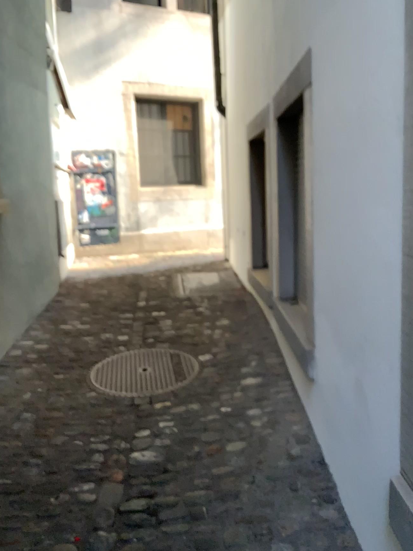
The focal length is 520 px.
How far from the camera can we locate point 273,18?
9.77 ft

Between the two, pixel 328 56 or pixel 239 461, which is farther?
pixel 239 461

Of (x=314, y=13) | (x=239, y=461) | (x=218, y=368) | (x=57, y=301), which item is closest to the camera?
(x=314, y=13)

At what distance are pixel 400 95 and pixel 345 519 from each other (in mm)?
1427

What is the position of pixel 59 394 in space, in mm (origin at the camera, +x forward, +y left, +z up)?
(2954, 834, -678)

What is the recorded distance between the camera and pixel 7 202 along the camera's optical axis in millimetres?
3476

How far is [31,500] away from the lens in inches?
80.1

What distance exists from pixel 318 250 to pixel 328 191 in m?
0.30

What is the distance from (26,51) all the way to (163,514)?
3.94 metres

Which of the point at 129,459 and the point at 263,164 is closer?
the point at 129,459

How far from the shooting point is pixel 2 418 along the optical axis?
2680 mm

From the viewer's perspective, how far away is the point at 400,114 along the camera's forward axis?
46.3 inches

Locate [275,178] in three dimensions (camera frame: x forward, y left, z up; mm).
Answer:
(3399, -459, 640)

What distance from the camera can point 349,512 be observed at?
5.88 ft

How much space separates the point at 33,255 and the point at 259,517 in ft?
10.1

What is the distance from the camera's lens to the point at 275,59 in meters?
2.97

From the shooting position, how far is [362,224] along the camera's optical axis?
1513mm

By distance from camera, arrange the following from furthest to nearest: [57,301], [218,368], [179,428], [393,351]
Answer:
1. [57,301]
2. [218,368]
3. [179,428]
4. [393,351]

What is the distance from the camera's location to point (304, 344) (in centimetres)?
245

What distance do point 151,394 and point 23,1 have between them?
3.47 meters

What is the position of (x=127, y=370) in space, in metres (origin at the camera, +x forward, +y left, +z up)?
(3.27, 0.50, -0.60)

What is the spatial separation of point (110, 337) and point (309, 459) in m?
2.07
